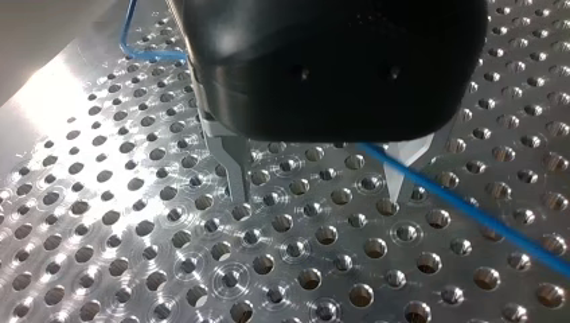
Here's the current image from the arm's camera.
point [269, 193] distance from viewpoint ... 18.7 cm
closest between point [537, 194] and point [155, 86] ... point [537, 194]
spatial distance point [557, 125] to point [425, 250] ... 8.8 cm
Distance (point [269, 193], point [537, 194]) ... 11.1 cm
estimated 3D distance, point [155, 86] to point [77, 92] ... 5.4 cm
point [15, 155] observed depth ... 23.4 cm
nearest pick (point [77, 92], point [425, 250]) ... point [425, 250]
